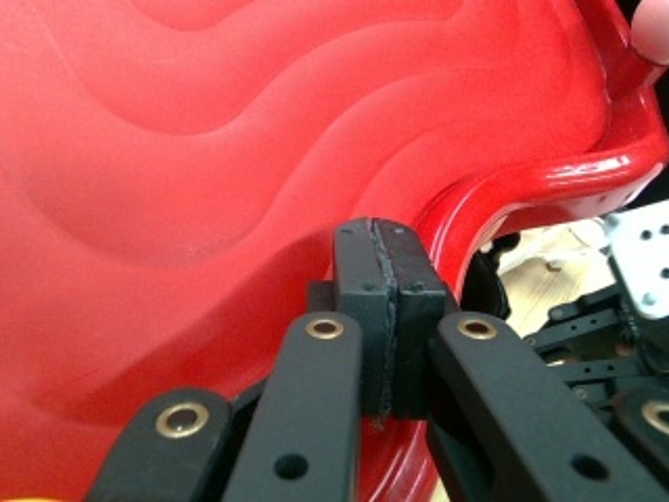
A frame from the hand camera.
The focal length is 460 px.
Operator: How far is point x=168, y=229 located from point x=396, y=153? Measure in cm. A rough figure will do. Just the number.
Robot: 7
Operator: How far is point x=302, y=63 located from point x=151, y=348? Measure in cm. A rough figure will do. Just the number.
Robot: 9
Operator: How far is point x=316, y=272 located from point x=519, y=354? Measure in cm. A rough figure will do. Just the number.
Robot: 7
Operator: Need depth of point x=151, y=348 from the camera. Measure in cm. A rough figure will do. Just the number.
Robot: 11
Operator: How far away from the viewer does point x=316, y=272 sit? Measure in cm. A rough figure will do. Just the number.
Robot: 13
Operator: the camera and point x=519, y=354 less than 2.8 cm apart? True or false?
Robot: false
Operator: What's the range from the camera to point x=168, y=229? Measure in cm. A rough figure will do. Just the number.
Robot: 11
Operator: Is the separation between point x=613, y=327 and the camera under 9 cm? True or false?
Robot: false
